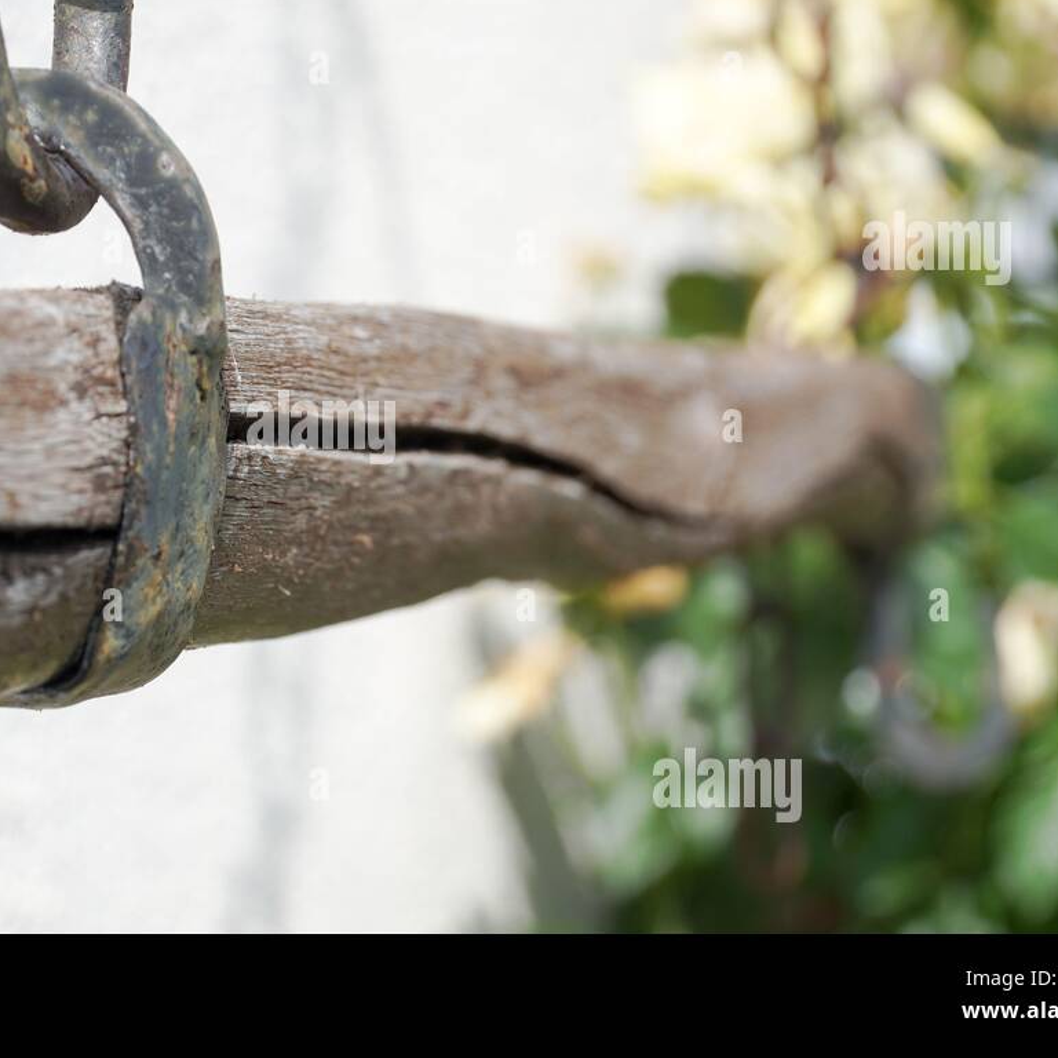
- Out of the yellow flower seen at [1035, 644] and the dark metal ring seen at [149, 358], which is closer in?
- I'd say the dark metal ring.
